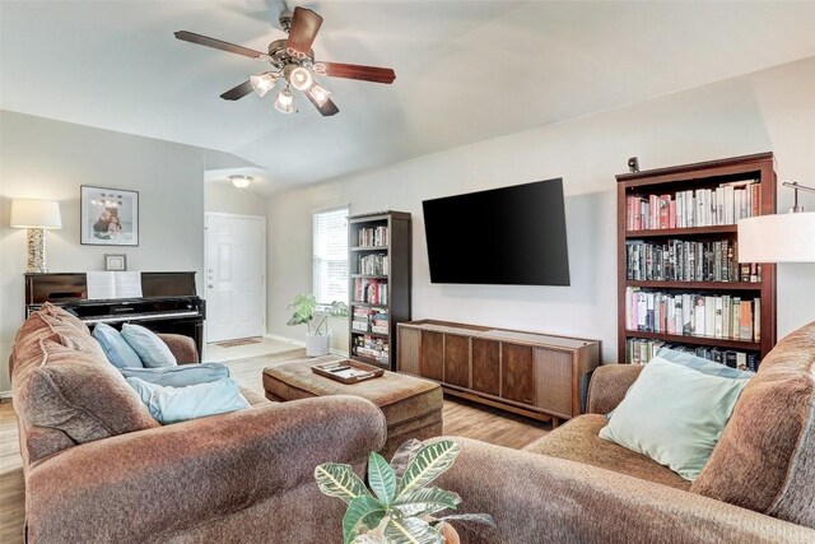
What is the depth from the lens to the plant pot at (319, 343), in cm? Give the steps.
Edge pixels: (305, 345), (330, 345)
True size across the line of sight ~ 30.2 cm
Apparent size = 330 - 305 = 25 px
Focal length ~ 420 px
Distance from the camera = focal length * true size / apparent size = 420 * 30.2 / 25 = 507.4 cm
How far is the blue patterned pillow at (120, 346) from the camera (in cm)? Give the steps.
Edge pixels: (97, 323), (133, 368)
True size across the line of sight ~ 27.0 cm
Apparent size = sqrt((133 - 97)**2 + (368 - 323)**2) = 58 px
Distance from the camera = focal length * true size / apparent size = 420 * 27.0 / 58 = 195.5 cm
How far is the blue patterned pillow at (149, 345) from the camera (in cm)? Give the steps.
Edge pixels: (122, 325), (177, 365)
True size across the line of sight ~ 34.2 cm
Apparent size = sqrt((177 - 122)**2 + (365 - 325)**2) = 68 px
Distance from the camera = focal length * true size / apparent size = 420 * 34.2 / 68 = 211.2 cm
